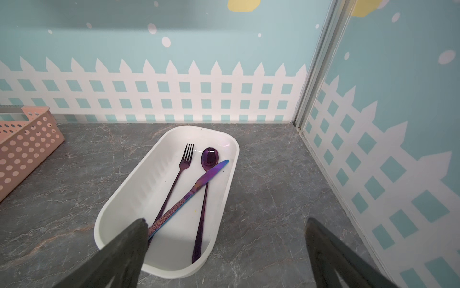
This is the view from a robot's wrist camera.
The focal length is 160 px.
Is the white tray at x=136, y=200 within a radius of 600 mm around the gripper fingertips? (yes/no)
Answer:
Yes
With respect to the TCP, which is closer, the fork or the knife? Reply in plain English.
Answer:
From the fingertips, the nearer of the fork and the knife is the knife.
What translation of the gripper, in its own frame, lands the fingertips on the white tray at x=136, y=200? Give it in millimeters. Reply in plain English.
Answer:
The fingertips will meet the white tray at x=136, y=200 after a gripper-frame move of 152 mm to the left, 129 mm down and 144 mm forward.
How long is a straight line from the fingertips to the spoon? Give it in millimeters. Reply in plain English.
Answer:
The Euclidean distance from the gripper fingertips to the spoon is 267 mm.
